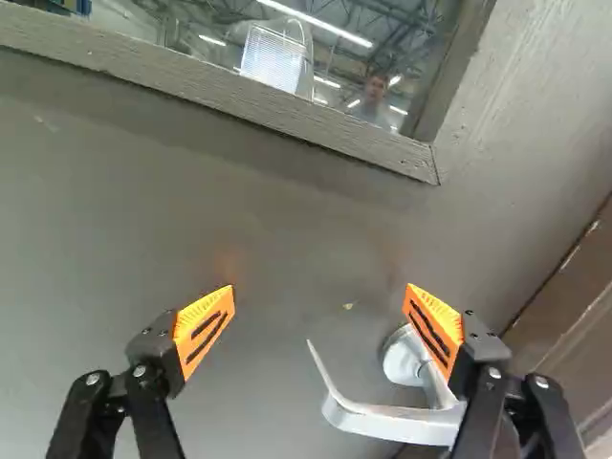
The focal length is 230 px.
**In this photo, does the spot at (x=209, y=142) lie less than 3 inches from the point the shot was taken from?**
nope

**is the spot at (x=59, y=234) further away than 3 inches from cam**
yep

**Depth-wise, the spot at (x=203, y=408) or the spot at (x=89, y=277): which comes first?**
the spot at (x=89, y=277)

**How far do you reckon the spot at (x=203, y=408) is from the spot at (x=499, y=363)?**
around 10.6 inches

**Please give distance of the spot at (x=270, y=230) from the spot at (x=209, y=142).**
around 2.7 inches

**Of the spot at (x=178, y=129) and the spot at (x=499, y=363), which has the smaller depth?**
the spot at (x=499, y=363)

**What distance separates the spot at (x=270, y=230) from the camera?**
around 6.5 inches

